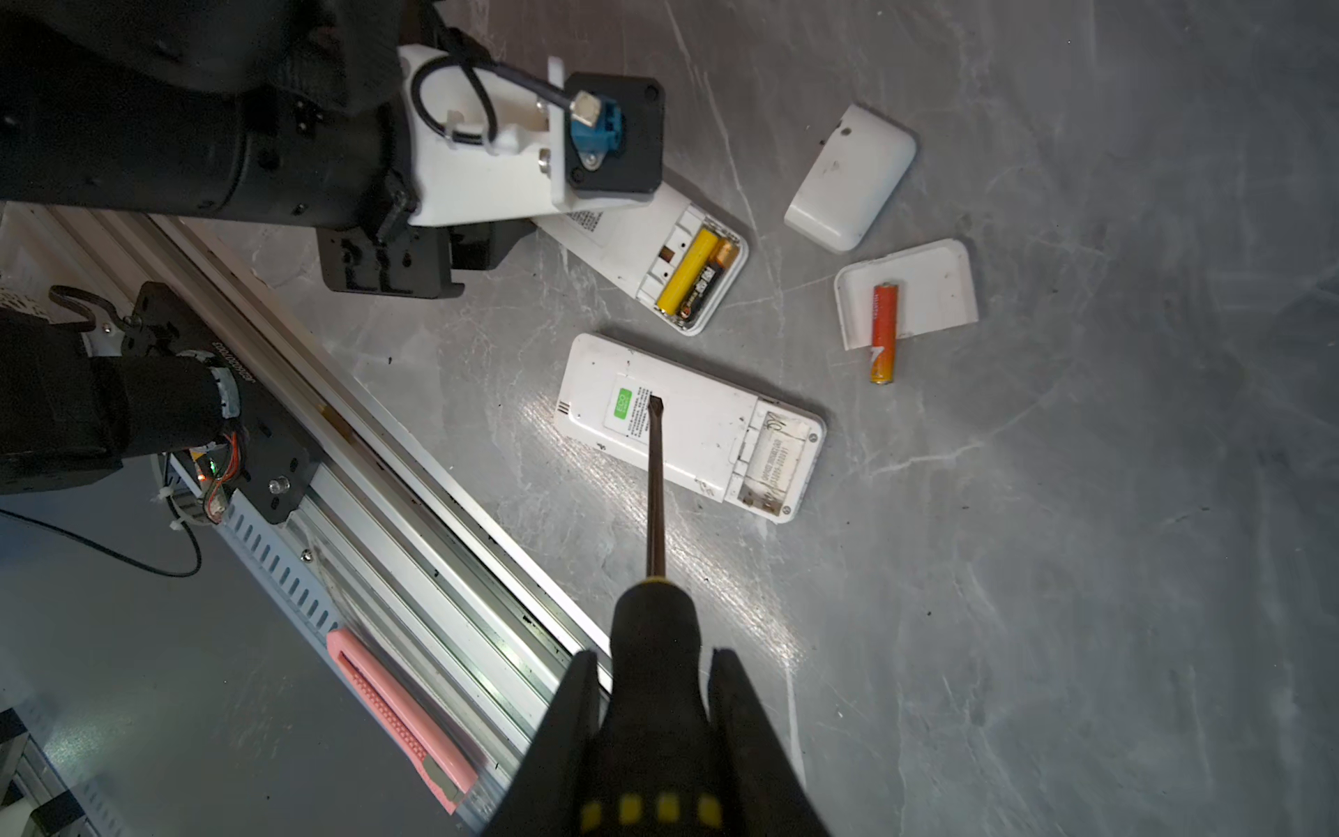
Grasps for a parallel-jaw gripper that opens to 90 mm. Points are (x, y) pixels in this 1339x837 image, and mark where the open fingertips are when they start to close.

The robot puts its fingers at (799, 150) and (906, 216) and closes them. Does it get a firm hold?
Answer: Yes

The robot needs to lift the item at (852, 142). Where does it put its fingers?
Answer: [[796, 156], [903, 218]]

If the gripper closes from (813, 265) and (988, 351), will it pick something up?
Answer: Yes

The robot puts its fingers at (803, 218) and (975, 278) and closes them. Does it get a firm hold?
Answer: No

